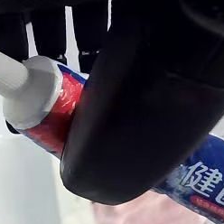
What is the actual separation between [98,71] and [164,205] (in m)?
0.86

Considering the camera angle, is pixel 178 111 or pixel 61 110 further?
pixel 61 110

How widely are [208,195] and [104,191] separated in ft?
0.17

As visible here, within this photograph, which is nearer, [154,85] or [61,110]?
[154,85]

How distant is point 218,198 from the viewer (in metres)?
0.11

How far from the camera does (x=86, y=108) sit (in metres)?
0.06

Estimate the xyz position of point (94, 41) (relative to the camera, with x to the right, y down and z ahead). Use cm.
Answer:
(-0.9, -3.5, 13.4)

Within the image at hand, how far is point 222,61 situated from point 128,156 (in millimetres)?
28

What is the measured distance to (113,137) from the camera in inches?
2.33

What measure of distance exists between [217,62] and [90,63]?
104mm

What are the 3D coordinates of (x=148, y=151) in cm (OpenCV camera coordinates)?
(0.8, 0.8, 6.1)

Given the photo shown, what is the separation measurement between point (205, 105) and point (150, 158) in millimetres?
18

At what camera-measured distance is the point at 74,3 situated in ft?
0.26

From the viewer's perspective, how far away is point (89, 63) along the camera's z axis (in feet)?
0.47

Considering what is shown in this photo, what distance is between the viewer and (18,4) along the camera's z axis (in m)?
0.08

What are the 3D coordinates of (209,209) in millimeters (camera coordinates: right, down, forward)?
(37, 37, 112)

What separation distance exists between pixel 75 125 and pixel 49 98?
0.096ft

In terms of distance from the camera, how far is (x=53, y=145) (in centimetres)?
10.3

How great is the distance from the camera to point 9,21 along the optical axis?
0.358 ft

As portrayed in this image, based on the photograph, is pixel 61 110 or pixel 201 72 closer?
pixel 201 72

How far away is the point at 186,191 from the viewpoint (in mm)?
112
